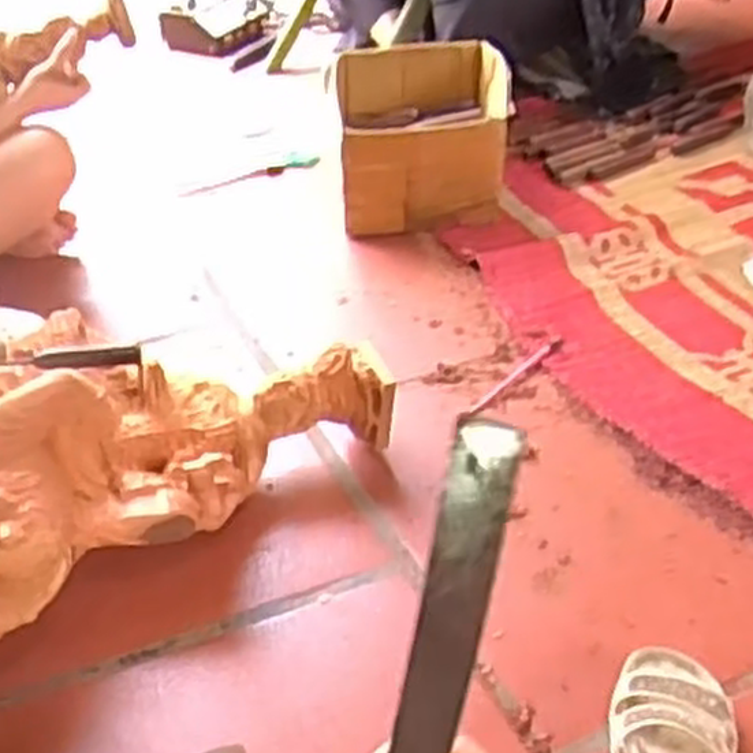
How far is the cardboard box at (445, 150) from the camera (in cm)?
154.2
